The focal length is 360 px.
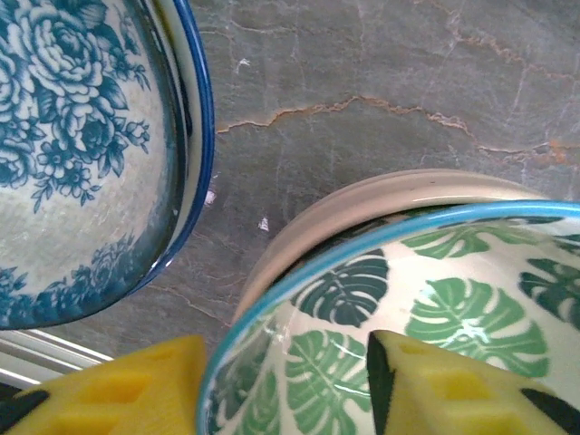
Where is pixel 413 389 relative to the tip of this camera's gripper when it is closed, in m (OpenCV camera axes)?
(0.022, -0.003, -0.029)

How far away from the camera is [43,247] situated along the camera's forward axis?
0.360 feet

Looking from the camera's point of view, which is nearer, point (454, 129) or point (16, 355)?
point (454, 129)

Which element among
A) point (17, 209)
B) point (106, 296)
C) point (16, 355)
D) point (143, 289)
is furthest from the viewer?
point (16, 355)

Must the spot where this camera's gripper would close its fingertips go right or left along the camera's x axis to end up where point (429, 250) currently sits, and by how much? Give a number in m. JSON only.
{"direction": "right", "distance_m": 0.043}

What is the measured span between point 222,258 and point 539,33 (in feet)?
0.469

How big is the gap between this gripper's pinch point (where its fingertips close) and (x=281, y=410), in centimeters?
4.0

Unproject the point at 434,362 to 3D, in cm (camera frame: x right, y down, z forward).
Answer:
(3.1, 3.0, 7.2)

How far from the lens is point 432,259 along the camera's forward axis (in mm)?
113

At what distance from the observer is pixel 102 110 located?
0.355 ft

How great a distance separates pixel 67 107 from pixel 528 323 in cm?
15.8

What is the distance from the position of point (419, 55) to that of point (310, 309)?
0.311 feet

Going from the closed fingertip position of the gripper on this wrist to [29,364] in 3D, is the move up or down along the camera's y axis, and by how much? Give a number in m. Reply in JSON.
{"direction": "down", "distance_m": 0.045}

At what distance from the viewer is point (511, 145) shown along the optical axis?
0.131 meters

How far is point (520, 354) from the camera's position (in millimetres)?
114

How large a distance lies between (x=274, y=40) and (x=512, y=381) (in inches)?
4.59

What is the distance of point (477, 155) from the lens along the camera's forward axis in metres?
0.133

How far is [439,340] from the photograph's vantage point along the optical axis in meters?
0.127

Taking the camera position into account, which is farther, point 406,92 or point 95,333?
point 95,333

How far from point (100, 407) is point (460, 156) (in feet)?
0.441

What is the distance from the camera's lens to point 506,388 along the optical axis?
64 millimetres

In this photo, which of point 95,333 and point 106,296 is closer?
point 106,296

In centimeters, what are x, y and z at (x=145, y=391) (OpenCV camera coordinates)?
(-2.5, 3.2, 6.4)

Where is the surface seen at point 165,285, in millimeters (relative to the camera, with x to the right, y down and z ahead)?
(-56, 31, 167)

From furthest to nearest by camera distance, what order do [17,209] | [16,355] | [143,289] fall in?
[16,355] > [143,289] > [17,209]

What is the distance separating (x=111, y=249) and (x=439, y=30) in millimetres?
124

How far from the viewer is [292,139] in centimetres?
13.5
